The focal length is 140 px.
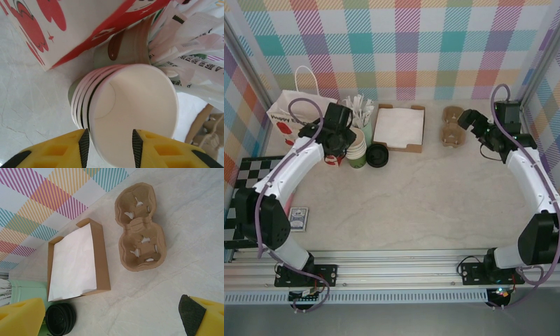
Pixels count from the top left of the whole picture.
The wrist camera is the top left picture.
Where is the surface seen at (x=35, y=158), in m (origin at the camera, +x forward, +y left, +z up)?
(0.059, 0.032, -0.032)

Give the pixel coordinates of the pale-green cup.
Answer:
(129,45)

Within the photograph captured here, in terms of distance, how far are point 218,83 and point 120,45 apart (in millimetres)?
119

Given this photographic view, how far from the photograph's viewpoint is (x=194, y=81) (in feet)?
0.353

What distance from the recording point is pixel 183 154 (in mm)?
62

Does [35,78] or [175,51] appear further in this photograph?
[35,78]

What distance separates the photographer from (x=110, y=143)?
148 mm

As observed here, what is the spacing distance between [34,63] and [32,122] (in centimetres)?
9.9

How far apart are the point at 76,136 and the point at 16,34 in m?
0.217

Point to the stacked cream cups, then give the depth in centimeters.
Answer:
(139,112), 17.5 centimeters

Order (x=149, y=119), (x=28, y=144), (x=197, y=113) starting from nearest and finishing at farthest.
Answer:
(x=149, y=119)
(x=28, y=144)
(x=197, y=113)

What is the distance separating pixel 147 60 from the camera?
137 millimetres

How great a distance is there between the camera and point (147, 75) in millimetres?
135

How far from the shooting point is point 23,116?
0.735 ft

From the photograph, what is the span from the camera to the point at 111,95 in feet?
0.709

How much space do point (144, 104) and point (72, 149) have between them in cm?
11.9

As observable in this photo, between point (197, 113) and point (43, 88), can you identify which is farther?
point (197, 113)

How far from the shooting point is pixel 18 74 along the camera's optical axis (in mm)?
219

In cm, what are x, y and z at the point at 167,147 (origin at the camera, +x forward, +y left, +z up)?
(7.1, -3.0, -3.3)
